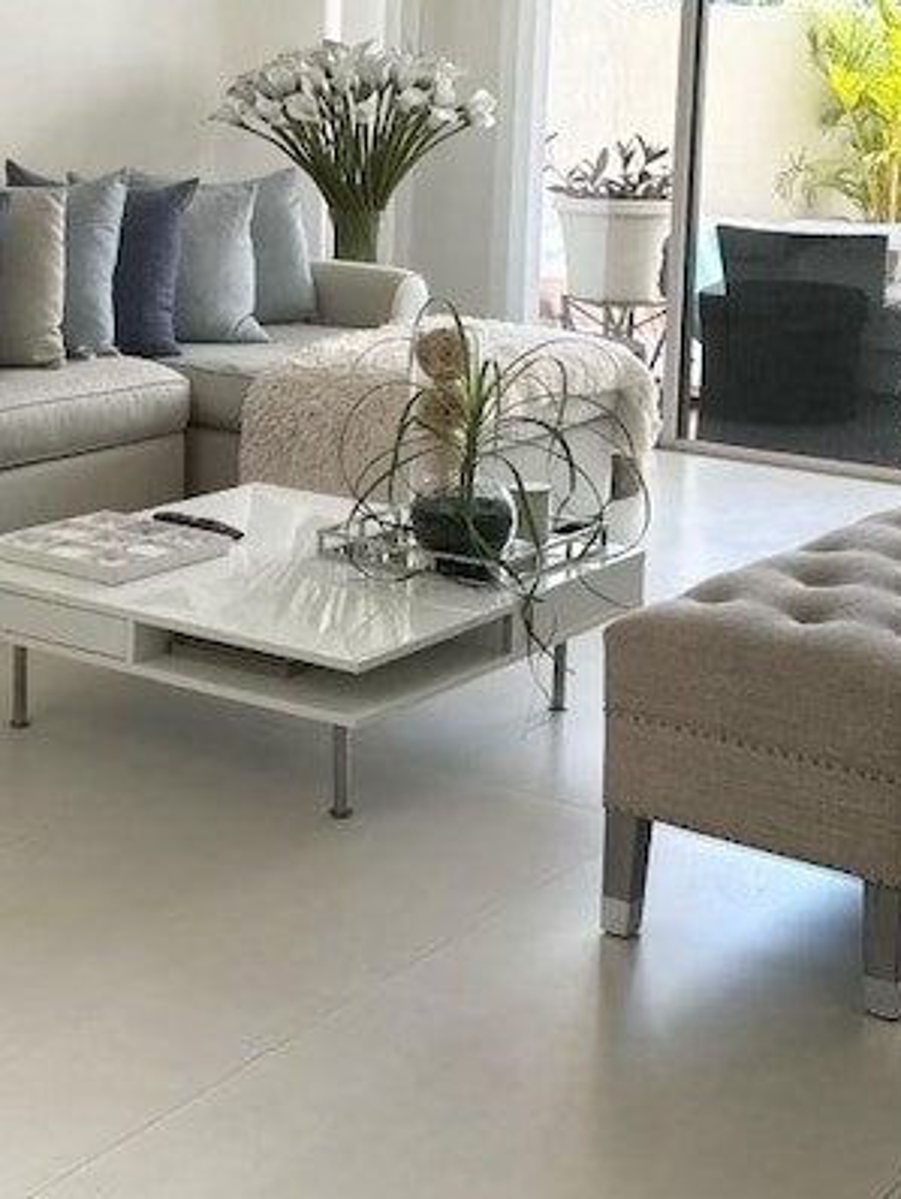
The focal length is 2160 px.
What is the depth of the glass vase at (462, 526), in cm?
368.0
